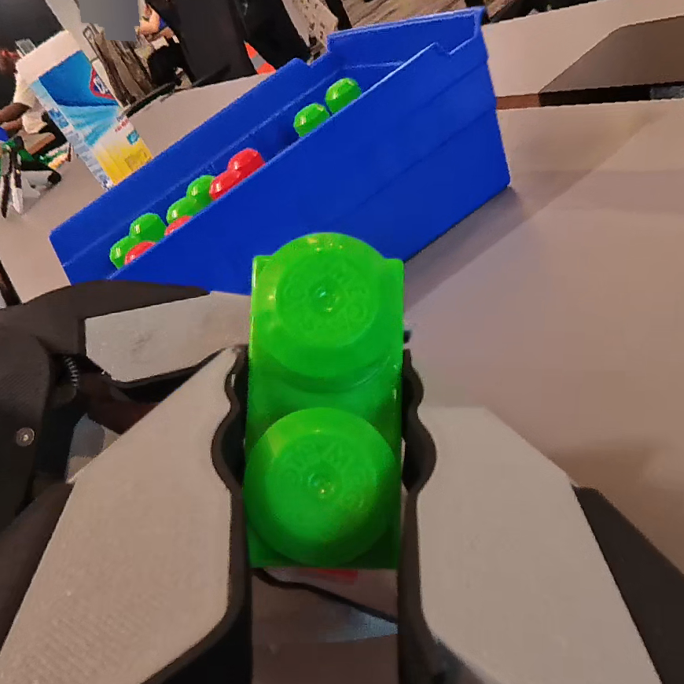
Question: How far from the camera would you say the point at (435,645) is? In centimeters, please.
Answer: I'd say 6.7cm.

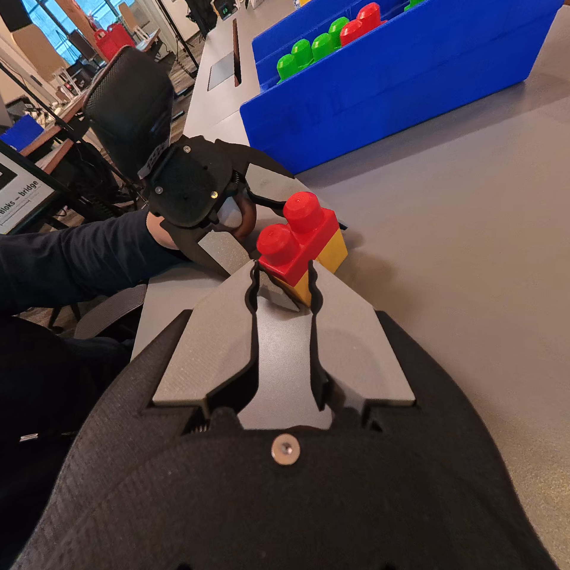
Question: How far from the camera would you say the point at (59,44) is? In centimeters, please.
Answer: I'd say 371.8cm.

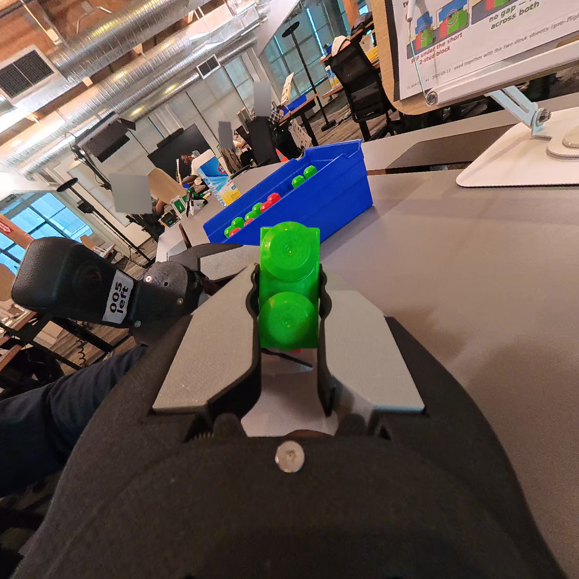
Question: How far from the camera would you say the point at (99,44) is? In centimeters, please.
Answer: I'd say 309.7cm.

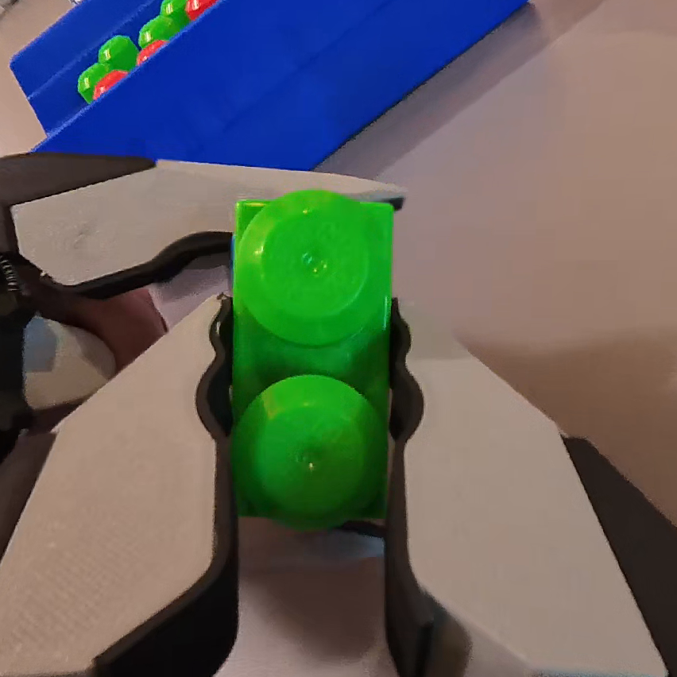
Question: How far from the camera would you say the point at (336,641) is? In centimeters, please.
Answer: I'd say 19.1cm.

